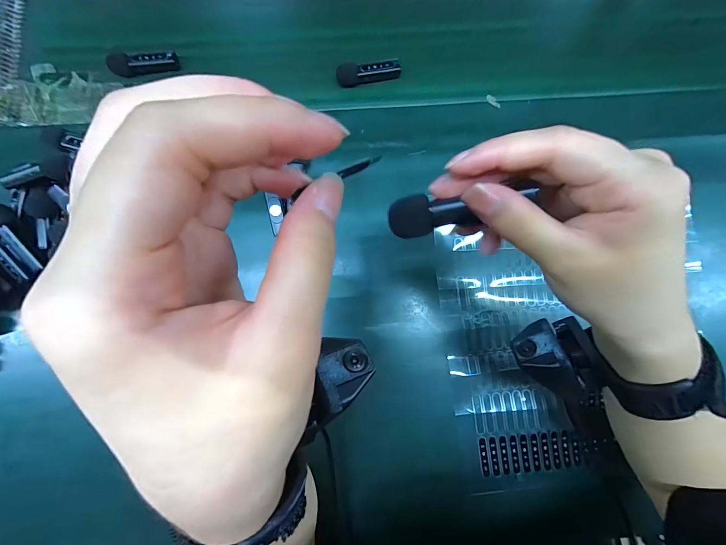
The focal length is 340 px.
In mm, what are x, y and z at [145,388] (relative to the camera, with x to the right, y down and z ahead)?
(-42, 22, 65)

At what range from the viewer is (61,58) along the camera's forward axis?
1.131 feet

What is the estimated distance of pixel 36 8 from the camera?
0.367 meters

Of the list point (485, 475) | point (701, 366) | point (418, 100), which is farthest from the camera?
point (418, 100)

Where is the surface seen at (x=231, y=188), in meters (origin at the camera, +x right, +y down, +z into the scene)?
(-0.040, -0.025, 0.102)

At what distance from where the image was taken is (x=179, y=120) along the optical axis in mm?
61

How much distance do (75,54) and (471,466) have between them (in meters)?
0.558

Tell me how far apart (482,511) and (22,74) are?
0.601 meters

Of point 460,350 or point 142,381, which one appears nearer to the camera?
point 142,381

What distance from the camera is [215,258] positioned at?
103 mm

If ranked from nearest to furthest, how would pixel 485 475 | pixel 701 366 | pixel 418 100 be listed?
pixel 701 366 < pixel 485 475 < pixel 418 100

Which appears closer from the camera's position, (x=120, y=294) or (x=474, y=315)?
(x=120, y=294)

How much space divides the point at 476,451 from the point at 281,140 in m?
0.314

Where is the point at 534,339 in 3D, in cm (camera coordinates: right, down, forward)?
(10.6, 4.1, 20.8)

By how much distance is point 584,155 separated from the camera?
0.383ft

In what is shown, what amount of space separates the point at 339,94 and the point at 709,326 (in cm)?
42.1

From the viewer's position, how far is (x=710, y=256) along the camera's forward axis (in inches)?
12.38

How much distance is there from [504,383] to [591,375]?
10.9 centimetres

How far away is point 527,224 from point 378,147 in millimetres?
228

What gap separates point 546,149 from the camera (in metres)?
0.120

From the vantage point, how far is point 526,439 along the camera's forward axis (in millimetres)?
297

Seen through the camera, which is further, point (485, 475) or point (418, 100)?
point (418, 100)

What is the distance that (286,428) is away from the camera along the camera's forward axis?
0.265 ft
